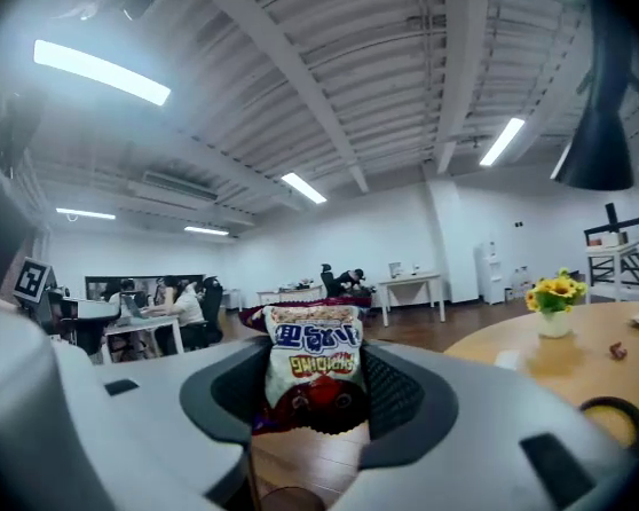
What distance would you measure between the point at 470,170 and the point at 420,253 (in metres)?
2.04

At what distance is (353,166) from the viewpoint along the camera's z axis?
101.68 inches

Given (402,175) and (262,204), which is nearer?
(402,175)

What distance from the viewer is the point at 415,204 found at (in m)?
3.19

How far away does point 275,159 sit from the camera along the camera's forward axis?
256.7cm

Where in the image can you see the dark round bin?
[282, 508]

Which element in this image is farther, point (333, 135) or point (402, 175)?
point (402, 175)

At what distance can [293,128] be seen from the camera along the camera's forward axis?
6.457ft

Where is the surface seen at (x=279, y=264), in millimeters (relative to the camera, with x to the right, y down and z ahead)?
(-1037, 226, 4489)

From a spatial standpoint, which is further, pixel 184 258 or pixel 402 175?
pixel 184 258

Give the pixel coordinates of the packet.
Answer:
(314, 367)

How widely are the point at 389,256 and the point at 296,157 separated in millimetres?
2555

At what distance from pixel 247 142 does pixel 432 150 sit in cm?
310.4

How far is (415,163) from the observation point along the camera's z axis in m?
3.01

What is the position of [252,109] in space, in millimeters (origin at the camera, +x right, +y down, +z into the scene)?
(-756, -1651, 1546)

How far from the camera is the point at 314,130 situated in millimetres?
2041

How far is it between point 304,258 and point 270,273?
1.12m

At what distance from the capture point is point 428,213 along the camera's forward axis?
3.08 metres

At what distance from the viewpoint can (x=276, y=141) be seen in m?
2.15
